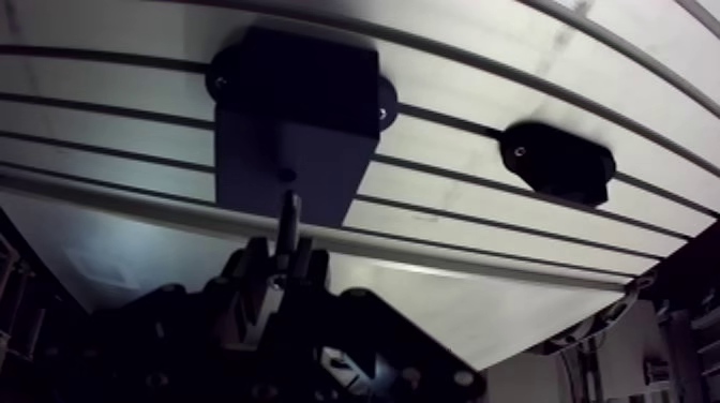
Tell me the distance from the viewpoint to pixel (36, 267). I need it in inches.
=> 122.0
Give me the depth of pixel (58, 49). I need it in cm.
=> 21.1
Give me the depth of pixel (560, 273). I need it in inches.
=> 17.4
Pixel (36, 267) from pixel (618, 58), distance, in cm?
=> 441.9
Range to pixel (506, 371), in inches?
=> 89.2
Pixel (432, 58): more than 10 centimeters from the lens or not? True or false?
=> True
